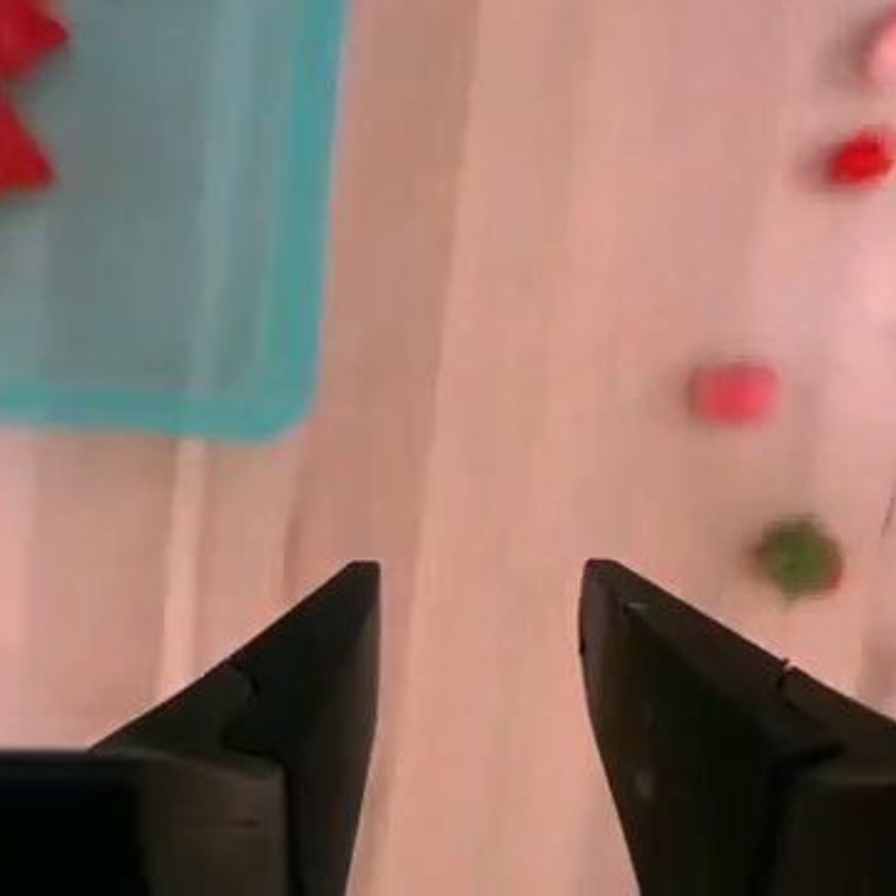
(1) In the camera view, which side of the green-topped strawberry near (797, 551), left or right, faces toward the gripper?
Solution: Left
(2) From the camera's view, if the gripper moved a little leftward, would the space between it and the green-topped strawberry near (797, 551) get smaller or larger?
Solution: Larger
